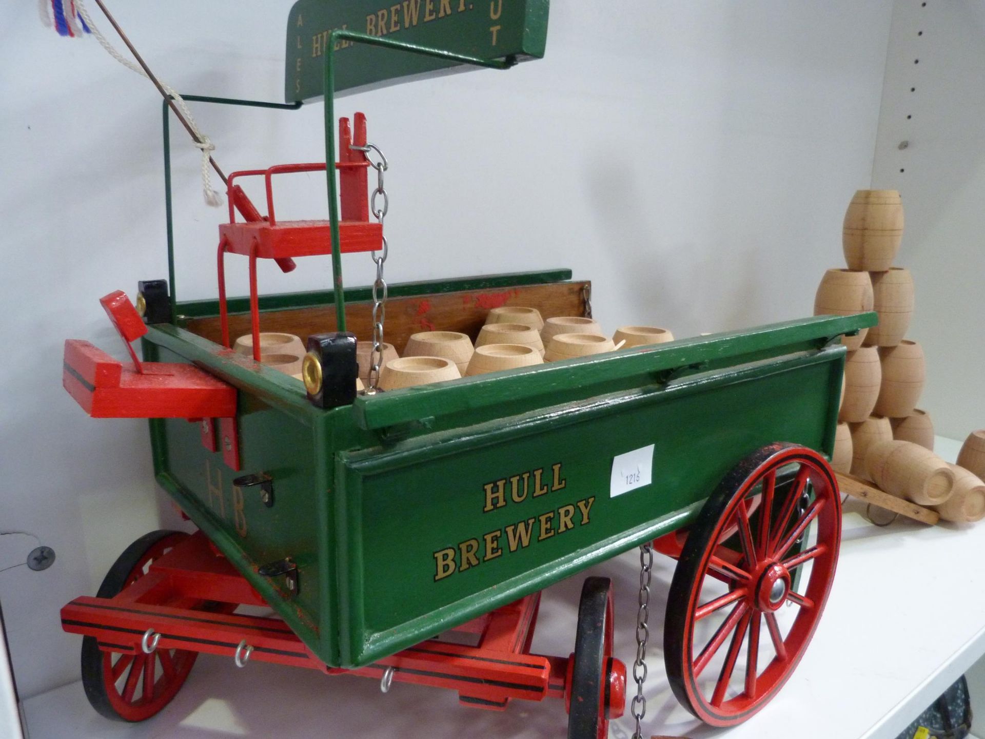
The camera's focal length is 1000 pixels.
Operator: Can you tell if the spot at pixel [414, 402] is more than 75 centimetres away from the camera?
Robot: no
Operator: What's the camera depth reading for the metal chain near [379, 265]? Use centimeters. Reply in plain English.
Robot: Estimated at 60.3 centimetres.
Operator: Please give distance of the red undercarriage frame near [282, 646] from the green wooden cart body near [468, 429]. Use centimeters. Reply in plain English.
Robot: My estimate is 21.7 centimetres.
Operator: Is the green painted wood panel near [579, 438] more distant from the camera than 30 centimetres?
Robot: yes
Operator: Say how far the red wooden block near [143, 386] is from the green painted wood panel near [579, 438]. Use centimeters. Reply in plain English.
Robot: roughly 27.4 centimetres
